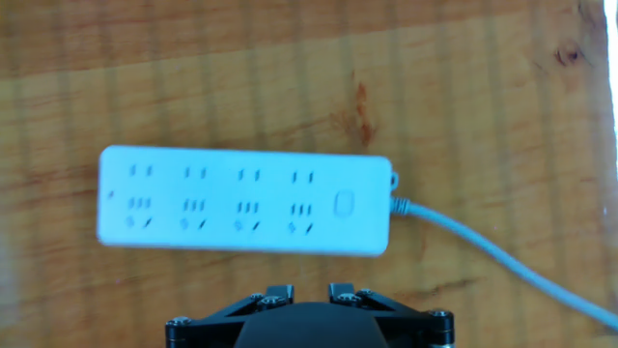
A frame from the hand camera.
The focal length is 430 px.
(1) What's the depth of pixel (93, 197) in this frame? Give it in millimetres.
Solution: 372 millimetres, roughly.
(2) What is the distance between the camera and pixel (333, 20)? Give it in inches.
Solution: Pixel (333, 20) sits about 14.5 inches away.
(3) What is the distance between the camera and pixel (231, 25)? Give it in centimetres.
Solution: The depth is 36.9 centimetres.
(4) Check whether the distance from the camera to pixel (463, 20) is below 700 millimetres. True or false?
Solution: True.
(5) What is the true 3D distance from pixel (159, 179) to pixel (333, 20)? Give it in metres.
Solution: 0.193 metres
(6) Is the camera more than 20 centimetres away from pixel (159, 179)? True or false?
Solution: True.
